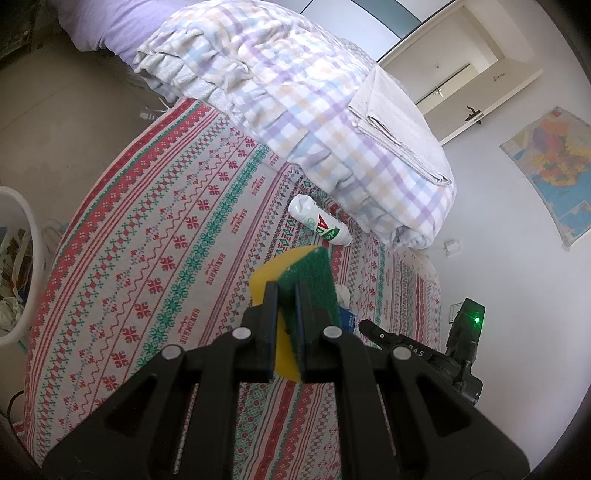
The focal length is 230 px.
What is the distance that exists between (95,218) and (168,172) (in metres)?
0.11

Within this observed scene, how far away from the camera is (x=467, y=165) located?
3.919ft

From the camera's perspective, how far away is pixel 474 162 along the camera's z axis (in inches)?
45.04

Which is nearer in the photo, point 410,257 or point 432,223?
point 432,223

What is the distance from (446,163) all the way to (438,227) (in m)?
0.12

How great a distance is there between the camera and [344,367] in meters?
0.06

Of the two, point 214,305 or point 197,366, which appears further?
point 214,305

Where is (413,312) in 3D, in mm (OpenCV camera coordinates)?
(288, 182, 432)

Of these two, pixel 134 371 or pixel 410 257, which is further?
pixel 410 257

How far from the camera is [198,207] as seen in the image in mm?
254

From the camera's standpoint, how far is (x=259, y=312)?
92mm

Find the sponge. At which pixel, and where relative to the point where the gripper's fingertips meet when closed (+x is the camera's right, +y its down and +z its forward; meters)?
(308, 273), offset (0.014, -0.010, 0.005)

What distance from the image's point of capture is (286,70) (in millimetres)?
307

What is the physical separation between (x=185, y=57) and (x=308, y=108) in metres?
0.22

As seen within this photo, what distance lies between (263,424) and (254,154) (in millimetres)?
370

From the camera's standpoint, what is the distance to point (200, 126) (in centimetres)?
29.7

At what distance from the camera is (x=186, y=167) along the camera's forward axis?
0.863 ft

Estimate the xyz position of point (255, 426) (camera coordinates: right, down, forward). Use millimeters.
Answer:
(-33, 211, 179)
